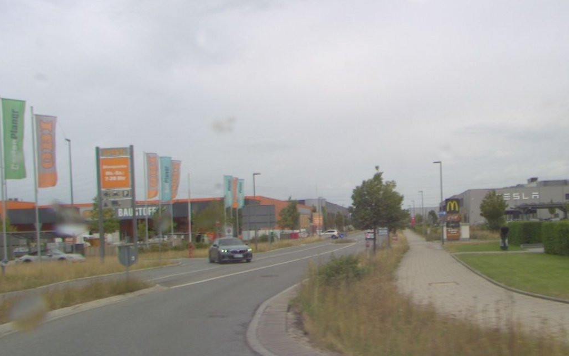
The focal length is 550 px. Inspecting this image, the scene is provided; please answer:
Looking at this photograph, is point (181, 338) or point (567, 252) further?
point (567, 252)

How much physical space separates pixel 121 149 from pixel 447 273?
2440 cm

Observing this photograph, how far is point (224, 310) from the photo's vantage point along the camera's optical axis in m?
12.5

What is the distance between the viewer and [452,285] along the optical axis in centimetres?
1455

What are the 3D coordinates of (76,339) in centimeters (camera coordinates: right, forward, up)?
(-333, 914, -252)

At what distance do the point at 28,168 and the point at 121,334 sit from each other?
2760 centimetres

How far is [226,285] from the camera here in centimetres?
1877

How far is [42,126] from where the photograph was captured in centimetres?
3696

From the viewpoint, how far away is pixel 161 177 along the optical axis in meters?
59.0

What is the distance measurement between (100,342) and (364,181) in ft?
80.5

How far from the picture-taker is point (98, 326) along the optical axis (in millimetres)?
10638

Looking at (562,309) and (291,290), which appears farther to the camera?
(291,290)

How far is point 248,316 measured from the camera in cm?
1161

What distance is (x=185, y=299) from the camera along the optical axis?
15.1 meters

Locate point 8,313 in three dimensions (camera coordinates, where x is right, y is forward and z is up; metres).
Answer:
(-5.41, 11.42, -2.60)

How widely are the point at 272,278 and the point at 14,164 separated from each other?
65.7 ft

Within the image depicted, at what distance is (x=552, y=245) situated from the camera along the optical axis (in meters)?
25.5

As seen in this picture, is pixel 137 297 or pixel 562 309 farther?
pixel 137 297

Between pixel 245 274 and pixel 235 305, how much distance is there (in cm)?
1025

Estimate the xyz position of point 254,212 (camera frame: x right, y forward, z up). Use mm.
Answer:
(-3069, 59178, -3554)

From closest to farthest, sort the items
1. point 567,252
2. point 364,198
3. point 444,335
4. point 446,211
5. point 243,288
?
point 444,335, point 243,288, point 567,252, point 364,198, point 446,211

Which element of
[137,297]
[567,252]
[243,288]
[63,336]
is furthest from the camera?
[567,252]

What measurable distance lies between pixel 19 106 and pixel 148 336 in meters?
28.9
